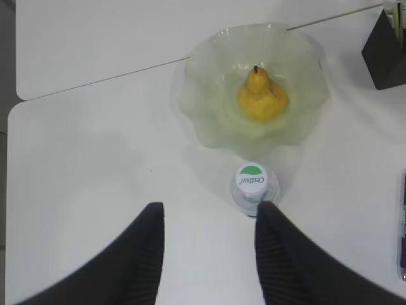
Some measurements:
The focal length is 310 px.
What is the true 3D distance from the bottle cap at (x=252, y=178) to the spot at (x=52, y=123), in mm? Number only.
432
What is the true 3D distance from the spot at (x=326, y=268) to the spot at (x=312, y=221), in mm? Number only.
399
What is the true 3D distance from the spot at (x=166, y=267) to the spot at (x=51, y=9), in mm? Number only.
568
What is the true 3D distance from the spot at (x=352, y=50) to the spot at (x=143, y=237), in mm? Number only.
525
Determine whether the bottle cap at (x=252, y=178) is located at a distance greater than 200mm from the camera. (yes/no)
Yes
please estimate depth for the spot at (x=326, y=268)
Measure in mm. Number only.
76
